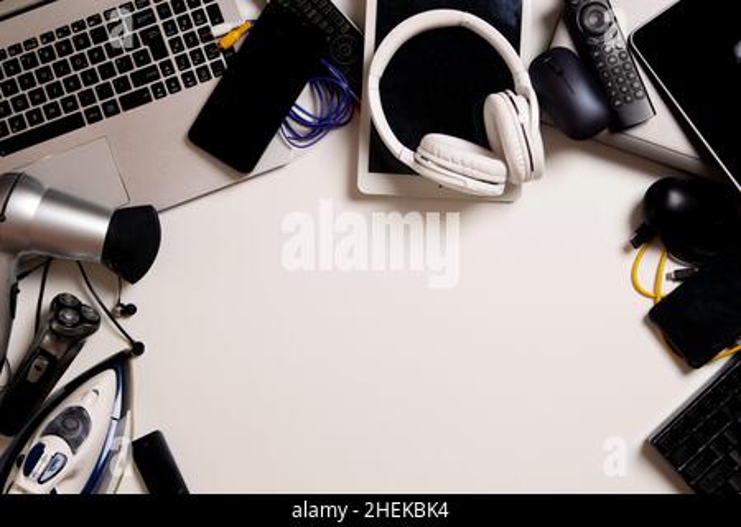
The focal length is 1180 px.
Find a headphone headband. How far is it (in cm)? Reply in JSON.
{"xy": [427, 27], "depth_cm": 112.9}
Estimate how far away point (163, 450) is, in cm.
116.1
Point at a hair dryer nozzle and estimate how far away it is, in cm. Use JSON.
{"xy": [132, 242], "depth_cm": 113.0}
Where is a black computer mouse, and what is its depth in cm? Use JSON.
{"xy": [570, 94], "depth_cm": 111.0}
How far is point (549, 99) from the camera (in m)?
1.12
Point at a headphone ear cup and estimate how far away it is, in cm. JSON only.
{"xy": [461, 158], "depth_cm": 109.3}
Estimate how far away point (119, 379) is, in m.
1.16
